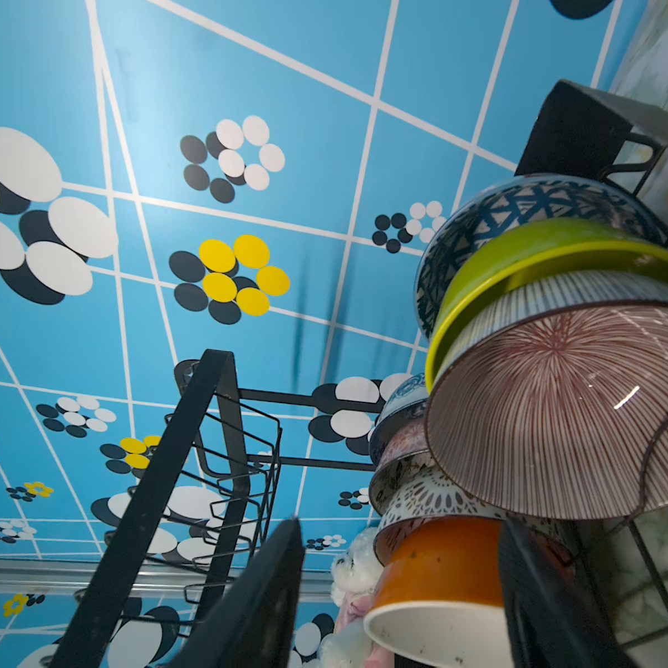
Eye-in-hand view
(1) In the photo, does the blue-and-white patterned bowl at pixel (533,198) need to be moved right or left to come in line with the stationary gripper?
Solution: left
(2) Should the gripper go up or down in the frame to approach the lime green bowl at pixel (544,249)?
Solution: up
(3) jaws left of the lime green bowl at pixel (544,249)? (yes/no)
Solution: yes
